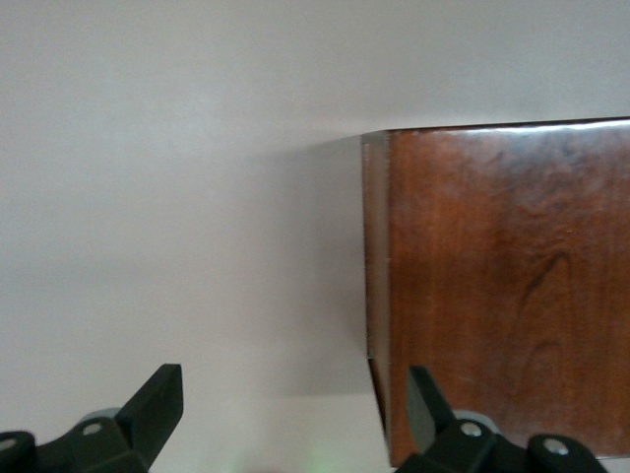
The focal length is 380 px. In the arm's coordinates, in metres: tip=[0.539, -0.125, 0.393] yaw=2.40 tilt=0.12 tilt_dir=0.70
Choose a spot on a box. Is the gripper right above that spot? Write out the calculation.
Box: pixel (501, 286)
Spot straight below the gripper: (315, 225)
Offset right in the image ≈ 0.177 m
Offset up in the image ≈ -0.023 m
Image right, in the arm's axes = (cos(yaw), sin(yaw)) = (cos(2.40), sin(2.40)) = (-0.737, 0.675)
Image up, in the arm's axes = (-sin(yaw), cos(yaw)) = (-0.675, -0.737)
Move = offset right × image right + offset up × image up = 0.177 × (-0.737, 0.675) + (-0.023) × (-0.675, -0.737) = (-0.115, 0.136) m
Target = tip + move = (0.539, -0.125) + (-0.115, 0.136) = (0.424, 0.011) m
Length of the move = √((-0.115)² + 0.136²) = 0.178 m
Lined up (within 0.02 m)? 0.178 ≥ 0.02, so no
